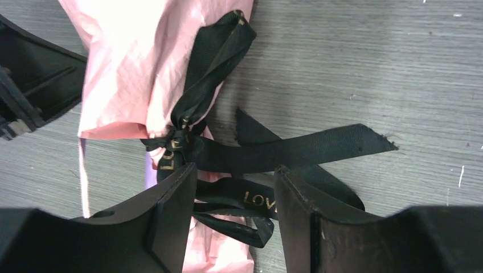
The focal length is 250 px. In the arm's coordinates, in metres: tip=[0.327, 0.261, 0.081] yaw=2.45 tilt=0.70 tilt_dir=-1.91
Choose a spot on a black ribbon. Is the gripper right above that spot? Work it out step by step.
Black ribbon: pixel (235, 197)
Going straight down, the gripper lands at: (256, 143)
Error right in the image ≈ -0.009 m
Error up in the image ≈ -0.037 m
Image right, in the arm's axes = (cos(yaw), sin(yaw)) = (cos(2.45), sin(2.45)) = (-0.770, 0.638)
Image up, in the arm's axes = (-sin(yaw), cos(yaw)) = (-0.638, -0.770)
Move = error right × image right + error up × image up = -0.009 × (-0.770, 0.638) + (-0.037) × (-0.638, -0.770) = (0.031, 0.023) m
Goal = tip + move = (0.327, 0.261) + (0.031, 0.023) = (0.358, 0.284) m
Distance to move = √(0.031² + 0.023²) = 0.039 m
Lined up (within 0.02 m)? 0.039 ≥ 0.02, so no
